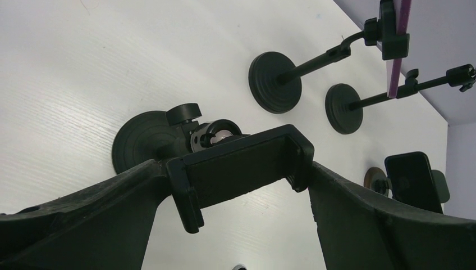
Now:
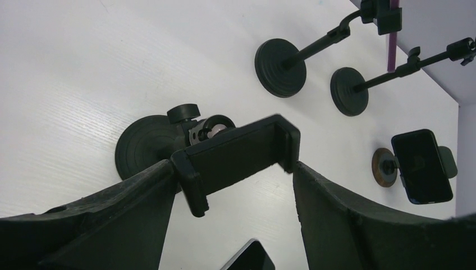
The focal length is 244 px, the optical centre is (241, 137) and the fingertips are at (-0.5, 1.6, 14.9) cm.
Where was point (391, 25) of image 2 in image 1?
[397, 51]
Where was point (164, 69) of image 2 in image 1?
[150, 80]
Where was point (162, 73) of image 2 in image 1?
[148, 85]
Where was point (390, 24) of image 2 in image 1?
[396, 50]
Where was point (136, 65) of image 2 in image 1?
[120, 74]
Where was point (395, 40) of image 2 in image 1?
[399, 66]
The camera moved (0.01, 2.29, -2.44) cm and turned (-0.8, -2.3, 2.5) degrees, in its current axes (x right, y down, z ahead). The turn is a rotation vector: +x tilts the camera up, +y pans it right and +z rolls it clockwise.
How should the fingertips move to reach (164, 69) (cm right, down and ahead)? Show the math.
Same point in image 1: (150, 80)
Lens distortion: small
With the camera's turn undone = (150, 80) rotated by (0.8, 2.3, -2.5) degrees = (158, 81)
Shift in y = 81 − 69 = 12 px
Pixels from centre = 81 − 137 = -56 px
Depth = (focal length × move down − pixels from centre × move ahead) / shift = (244 × 2.29 − (-56) × (-2.44)) / 12 = (558.76 − 136.64) / 12 = 422.12 / 12 = 35.2 cm
Right of the camera = (x − centre x) × depth / focal length = (164 − 241) × 35.2 / 244 = -11.1 cm
Down from the camera = (y − centre y) × depth / focal length = (69 − 137) × 35.2 / 244 = -9.8 cm
From the fingertips = (right, down, depth) − fingertips = (-11.1, -9.8, 35.2) − (-0.5, 1.6, 14.9) = (-10.6, -11.4, 20.3) cm
Would the fingertips close on that exact spot? no
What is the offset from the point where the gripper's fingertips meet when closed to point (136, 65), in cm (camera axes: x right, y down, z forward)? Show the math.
Same point in image 1: (120, 74)
Lens distortion: small
With the camera's turn undone = (120, 74) rotated by (0.8, 2.3, -2.5) degrees = (129, 77)
Shift in y = 77 − 65 = 12 px
Pixels from centre = 77 − 137 = -60 px
Depth = (focal length × move down − pixels from centre × move ahead) / shift = (244 × 2.29 − (-60) × (-2.44)) / 12 = (558.76 − 146.4) / 12 = 412.36 / 12 = 34.4 cm
Right of the camera = (x − centre x) × depth / focal length = (136 − 241) × 34.4 / 244 = -14.8 cm
Down from the camera = (y − centre y) × depth / focal length = (65 − 137) × 34.4 / 244 = -10.2 cm
From the fingertips = (right, down, depth) − fingertips = (-14.8, -10.2, 34.4) − (-0.5, 1.6, 14.9) = (-14.3, -11.8, 19.5) cm
Would the fingertips close on that exact spot? no
